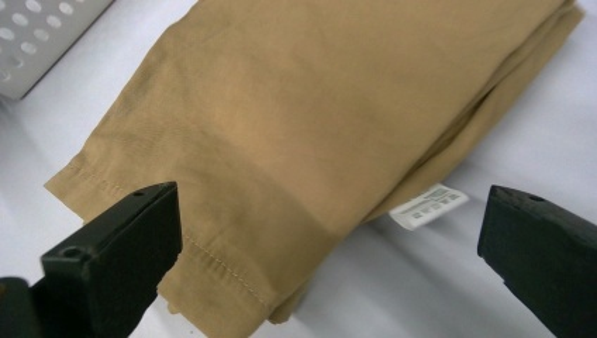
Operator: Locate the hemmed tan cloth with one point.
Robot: (x=296, y=120)
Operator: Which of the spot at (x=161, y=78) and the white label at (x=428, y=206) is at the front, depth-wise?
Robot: the white label at (x=428, y=206)
